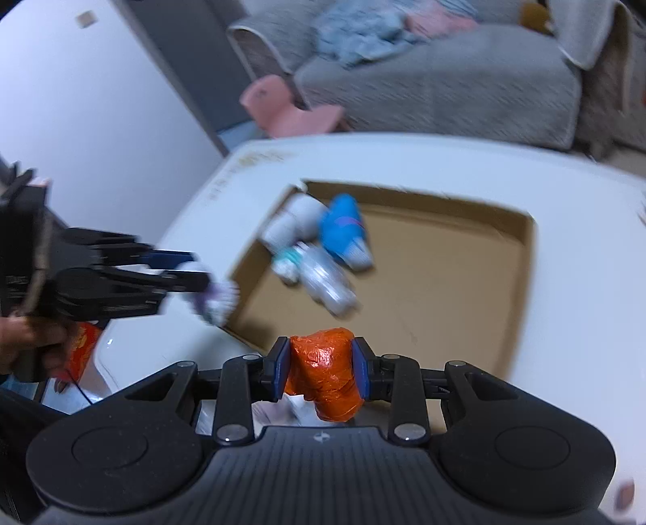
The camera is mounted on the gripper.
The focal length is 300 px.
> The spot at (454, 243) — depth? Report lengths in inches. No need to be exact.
11 in
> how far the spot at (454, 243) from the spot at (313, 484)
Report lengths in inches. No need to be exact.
11 in
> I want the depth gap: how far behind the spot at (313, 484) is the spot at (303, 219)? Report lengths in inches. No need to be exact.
11 in
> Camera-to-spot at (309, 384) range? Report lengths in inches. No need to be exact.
5 in
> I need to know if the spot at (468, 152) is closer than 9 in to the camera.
no
